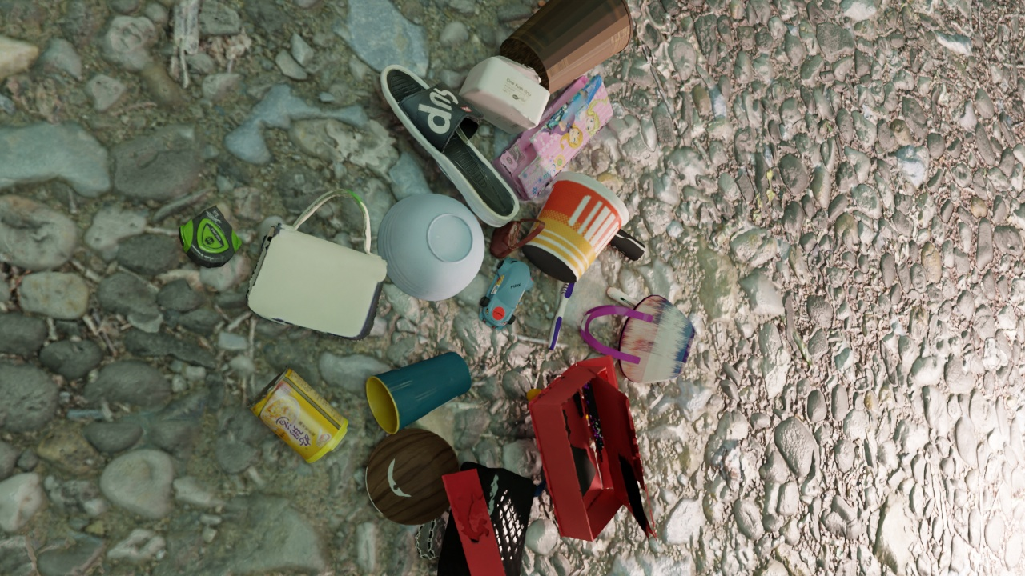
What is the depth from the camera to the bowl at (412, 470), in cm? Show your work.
Opposite edges: (412, 427), (412, 525)
True span parallel to the image plane ≈ 12.5 cm
Span in the image = 525 − 427 = 98 px
Focal length ≈ 730 px
Depth = focal length × true span / span in the image = 730 × 12.5 / 98 = 93.1 cm
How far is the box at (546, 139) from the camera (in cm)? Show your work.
Opposite edges: (509, 184), (605, 88)
True span parallel to the image plane ≈ 20.5 cm
Span in the image = √((605 − 509)² + (184 − 88)²) = 136 px
Depth = focal length × true span / span in the image = 730 × 20.5 / 136 = 110.0 cm
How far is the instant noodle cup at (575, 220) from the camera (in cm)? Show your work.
Opposite edges: (604, 185), (537, 268)
True span parallel to the image plane ≈ 15.4 cm
Span in the image = √((604 − 537)² + (268 − 185)²) = 107 px
Depth = focal length × true span / span in the image = 730 × 15.4 / 107 = 105.1 cm
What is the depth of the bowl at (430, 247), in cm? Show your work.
Opposite edges: (377, 247), (485, 247)
True span parallel to the image plane ≈ 14.4 cm
Span in the image = 485 − 377 = 108 px
Depth = focal length × true span / span in the image = 730 × 14.4 / 108 = 97.3 cm
